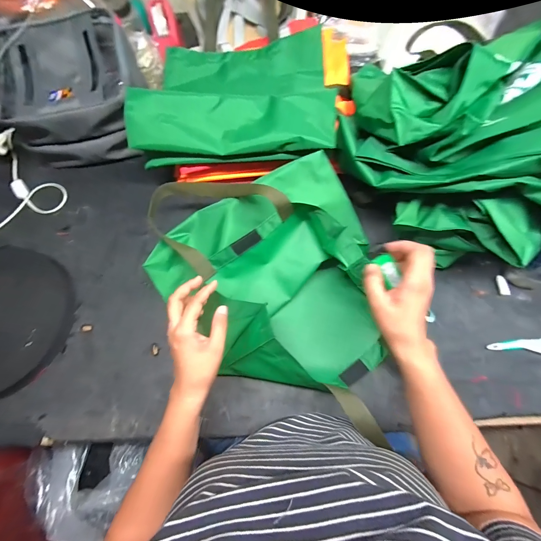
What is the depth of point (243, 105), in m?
0.471
